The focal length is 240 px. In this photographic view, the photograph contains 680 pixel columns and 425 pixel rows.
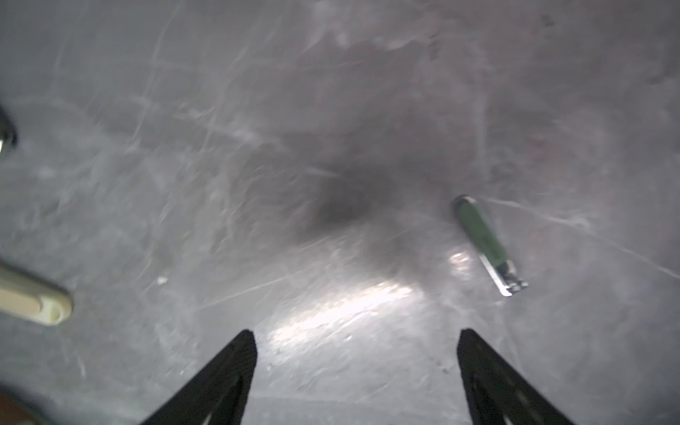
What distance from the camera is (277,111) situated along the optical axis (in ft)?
0.445

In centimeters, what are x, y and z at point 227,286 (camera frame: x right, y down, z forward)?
(-7.4, 4.6, 15.3)

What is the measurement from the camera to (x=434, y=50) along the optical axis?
0.126m

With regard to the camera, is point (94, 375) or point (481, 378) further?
point (94, 375)

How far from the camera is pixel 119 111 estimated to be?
14.1cm

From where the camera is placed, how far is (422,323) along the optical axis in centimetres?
14.8

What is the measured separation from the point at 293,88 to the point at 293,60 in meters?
0.014

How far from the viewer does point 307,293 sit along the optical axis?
150 mm

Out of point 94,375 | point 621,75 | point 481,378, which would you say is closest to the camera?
point 481,378

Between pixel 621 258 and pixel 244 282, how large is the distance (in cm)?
22.1

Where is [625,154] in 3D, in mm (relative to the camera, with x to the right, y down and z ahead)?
(151, -28, 128)

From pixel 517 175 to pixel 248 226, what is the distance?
15.7cm

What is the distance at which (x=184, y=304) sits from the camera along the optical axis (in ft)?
0.512

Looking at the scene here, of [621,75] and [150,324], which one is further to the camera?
[150,324]

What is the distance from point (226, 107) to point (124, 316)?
0.147 m

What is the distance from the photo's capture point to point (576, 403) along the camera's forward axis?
0.484ft

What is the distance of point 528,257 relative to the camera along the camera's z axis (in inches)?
5.43

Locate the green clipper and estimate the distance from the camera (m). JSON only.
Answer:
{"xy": [486, 244], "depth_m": 0.139}
